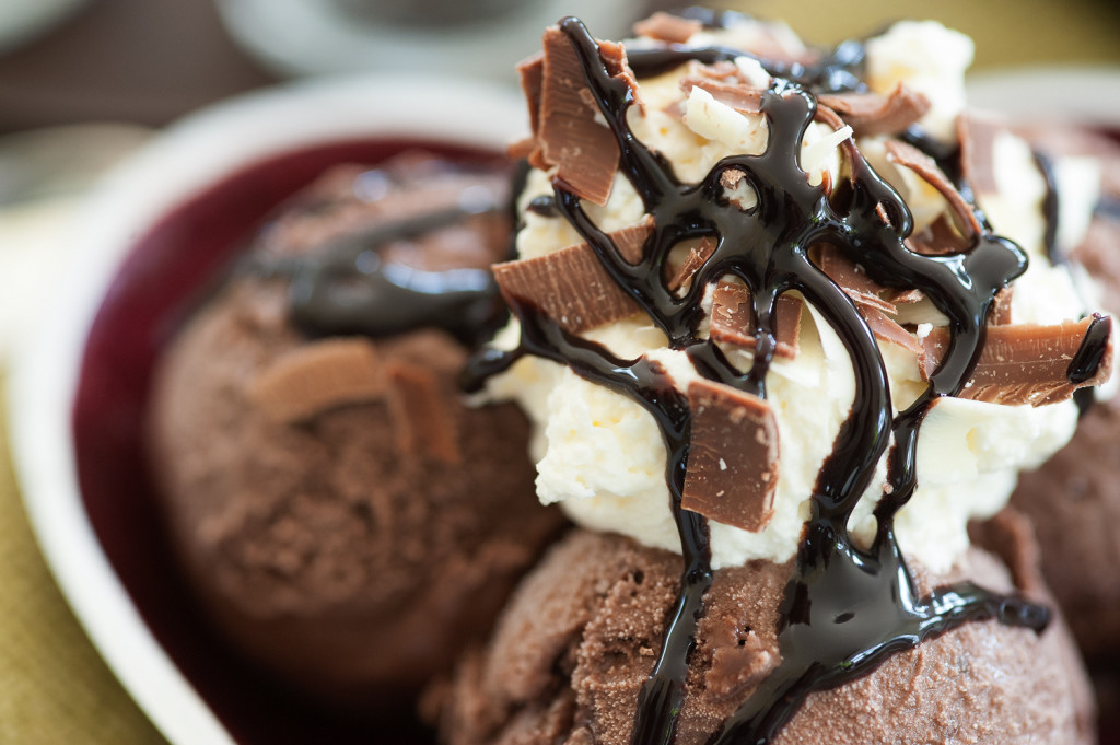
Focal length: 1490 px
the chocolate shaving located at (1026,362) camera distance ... 11.9 centimeters.
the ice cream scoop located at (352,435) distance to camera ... 14.6 centimeters.
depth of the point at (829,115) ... 12.2 centimeters.
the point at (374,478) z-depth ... 14.5 centimeters.
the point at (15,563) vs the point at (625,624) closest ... The point at (625,624).
